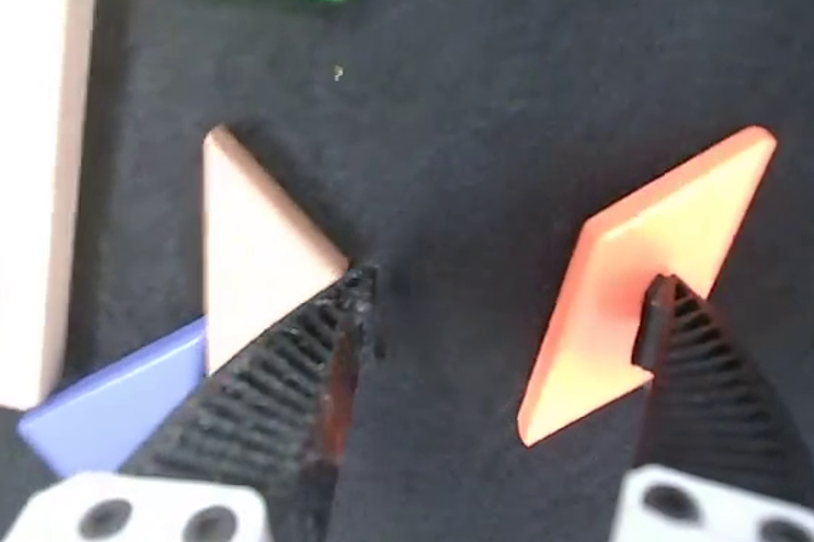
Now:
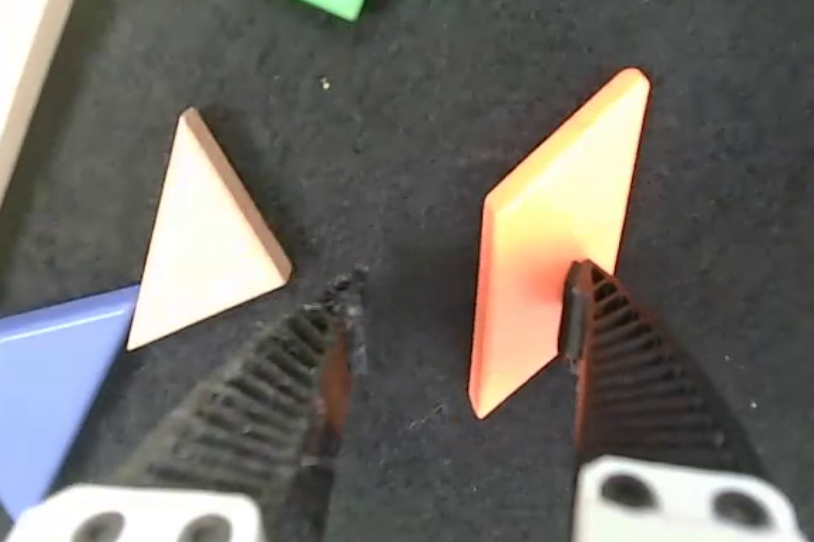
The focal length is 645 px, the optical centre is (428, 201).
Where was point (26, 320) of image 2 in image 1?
[118, 370]
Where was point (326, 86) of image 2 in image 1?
[339, 74]
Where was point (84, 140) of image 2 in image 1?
[132, 185]
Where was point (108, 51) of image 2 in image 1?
[134, 95]
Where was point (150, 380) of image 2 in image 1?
hidden
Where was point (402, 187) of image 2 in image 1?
[439, 159]
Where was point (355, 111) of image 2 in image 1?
[374, 94]
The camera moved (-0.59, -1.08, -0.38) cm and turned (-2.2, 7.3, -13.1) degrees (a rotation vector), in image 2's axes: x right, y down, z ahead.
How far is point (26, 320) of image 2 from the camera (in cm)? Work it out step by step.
In image 1: (118, 370)
Lens distortion: small
With the camera's turn undone = (118, 370) rotated by (2.2, -7.3, 13.1) degrees = (-18, 267)
Parallax in y = 267 - 320 = -53 px
Pixels from centre = 267 - 201 = 66 px
Depth = (focal length * move down - pixels from centre * move ahead) / parallax = (645 * (-1.08) - 66 * (-0.38)) / (-53) = (-696.6 - (-25.08)) / (-53) = -671.52 / (-53) = 12.7 cm
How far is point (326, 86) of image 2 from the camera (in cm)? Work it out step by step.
In image 1: (339, 74)
Lens distortion: small
With the camera's turn undone = (339, 74) rotated by (2.2, -7.3, 13.1) degrees = (288, 18)
Parallax in y = 18 - 86 = -68 px
Pixels from centre = 18 - 201 = -183 px
Depth = (focal length * move down - pixels from centre * move ahead) / parallax = (645 * (-1.08) - (-183) * (-0.38)) / (-68) = (-696.6 - 69.54) / (-68) = -766.14 / (-68) = 11.3 cm
